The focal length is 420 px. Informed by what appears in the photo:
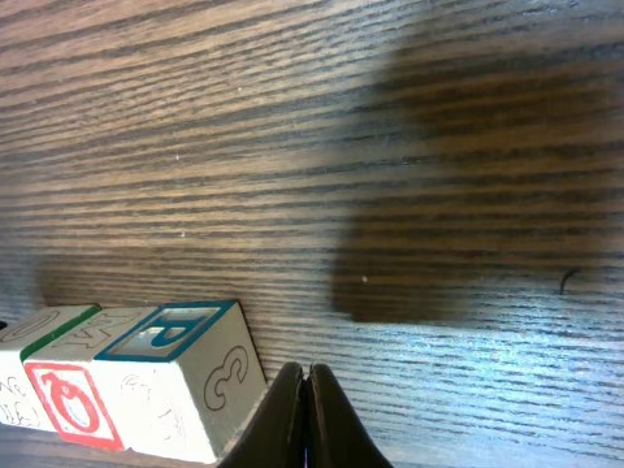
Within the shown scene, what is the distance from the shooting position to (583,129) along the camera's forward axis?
0.251ft

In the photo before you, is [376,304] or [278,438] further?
[376,304]

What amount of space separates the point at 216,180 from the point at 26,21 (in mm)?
70

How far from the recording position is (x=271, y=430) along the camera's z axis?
63 mm

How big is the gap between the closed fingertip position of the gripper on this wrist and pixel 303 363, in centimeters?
2.7

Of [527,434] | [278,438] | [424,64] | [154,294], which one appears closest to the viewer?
[278,438]

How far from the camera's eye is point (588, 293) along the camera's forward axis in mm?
86

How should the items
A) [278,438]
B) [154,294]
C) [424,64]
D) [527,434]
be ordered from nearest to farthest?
[278,438] → [424,64] → [527,434] → [154,294]

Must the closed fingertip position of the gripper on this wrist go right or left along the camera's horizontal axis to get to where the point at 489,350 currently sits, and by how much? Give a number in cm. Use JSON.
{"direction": "right", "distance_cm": 4.3}

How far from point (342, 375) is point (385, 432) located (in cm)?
2.1

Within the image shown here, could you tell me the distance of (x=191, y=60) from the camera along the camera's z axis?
0.100 m

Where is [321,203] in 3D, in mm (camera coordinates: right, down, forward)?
(2, -7, 101)

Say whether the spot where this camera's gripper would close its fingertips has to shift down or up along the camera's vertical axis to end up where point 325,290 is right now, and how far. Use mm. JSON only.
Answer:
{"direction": "up", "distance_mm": 20}

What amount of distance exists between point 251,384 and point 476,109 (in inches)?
3.67

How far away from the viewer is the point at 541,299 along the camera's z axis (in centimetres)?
9.0

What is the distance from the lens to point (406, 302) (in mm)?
102

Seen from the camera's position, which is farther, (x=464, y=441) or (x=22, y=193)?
(x=22, y=193)

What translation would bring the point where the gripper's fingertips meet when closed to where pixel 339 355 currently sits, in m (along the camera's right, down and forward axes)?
(0.010, -0.001, 0.020)

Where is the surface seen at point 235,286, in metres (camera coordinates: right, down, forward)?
(-0.022, 0.015, 0.120)

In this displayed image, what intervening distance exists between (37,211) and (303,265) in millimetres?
98

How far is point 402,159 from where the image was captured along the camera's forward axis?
0.296 ft

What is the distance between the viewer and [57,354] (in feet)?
0.389

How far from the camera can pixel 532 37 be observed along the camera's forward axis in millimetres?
75

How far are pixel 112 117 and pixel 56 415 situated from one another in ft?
0.295

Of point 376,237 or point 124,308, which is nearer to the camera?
point 376,237

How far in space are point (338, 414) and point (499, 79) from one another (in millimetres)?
66

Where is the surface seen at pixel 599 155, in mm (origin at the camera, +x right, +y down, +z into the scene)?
(52, -14, 77)
